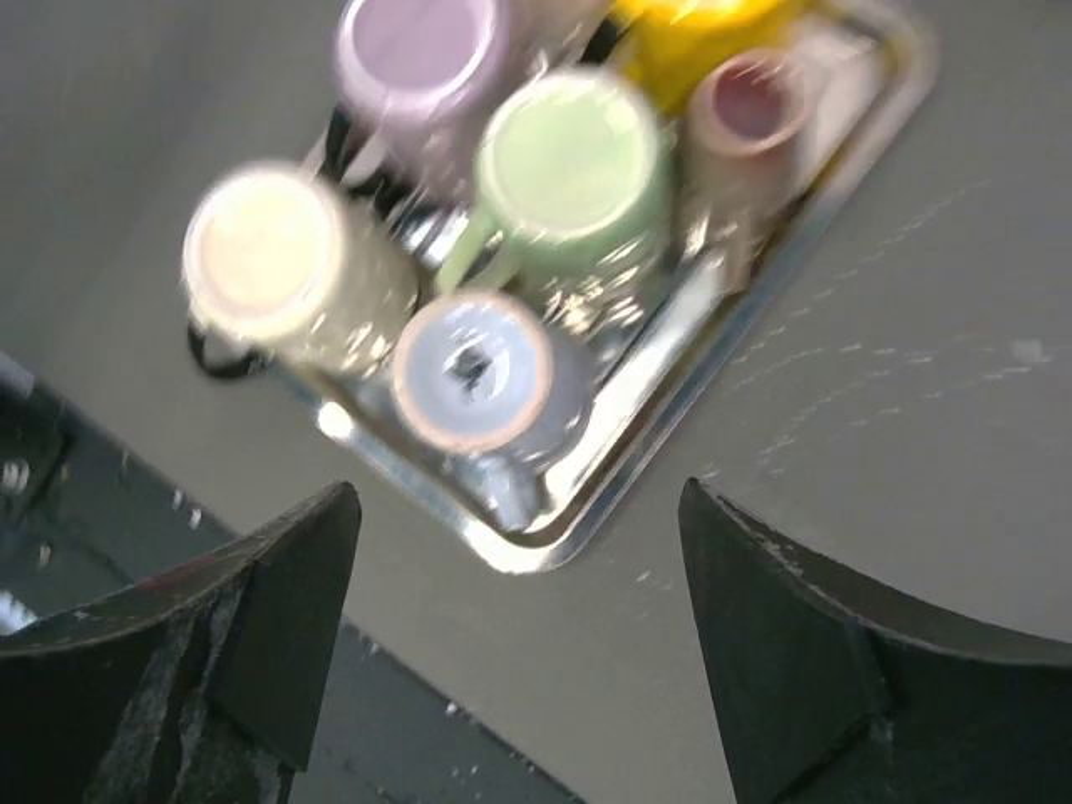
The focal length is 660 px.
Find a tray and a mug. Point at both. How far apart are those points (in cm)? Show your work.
Tray: at (660, 347), depth ≈ 34.5 cm
Mug: at (295, 277), depth ≈ 29.1 cm
Difference across the image ≈ 17.4 cm
Depth difference = 34.5 − 29.1 = 5.4 cm
Total distance = √(difference across the image² + depth difference²) = √(17.4² + 5.4²) = 18.2 cm
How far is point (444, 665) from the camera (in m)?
0.354
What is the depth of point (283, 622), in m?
0.103
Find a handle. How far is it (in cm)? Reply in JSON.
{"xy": [481, 230], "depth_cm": 28.8}
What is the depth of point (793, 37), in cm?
34.6
